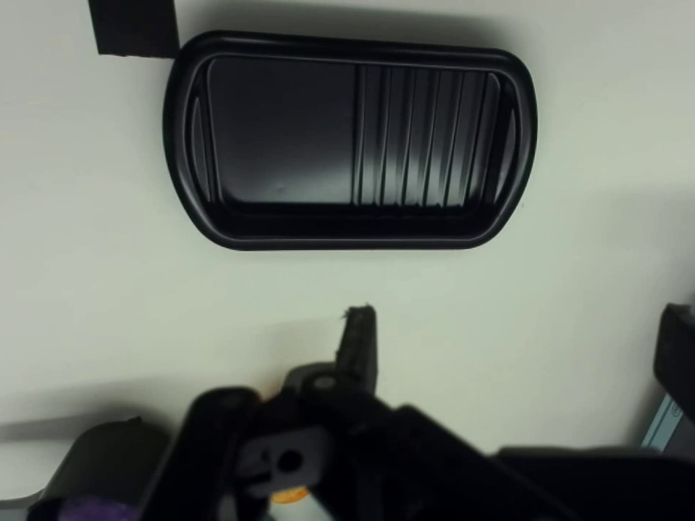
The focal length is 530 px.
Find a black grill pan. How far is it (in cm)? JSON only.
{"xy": [351, 242], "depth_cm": 41.2}
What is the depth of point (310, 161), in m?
0.396
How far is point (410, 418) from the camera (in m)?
0.096
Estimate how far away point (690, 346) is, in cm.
14.1
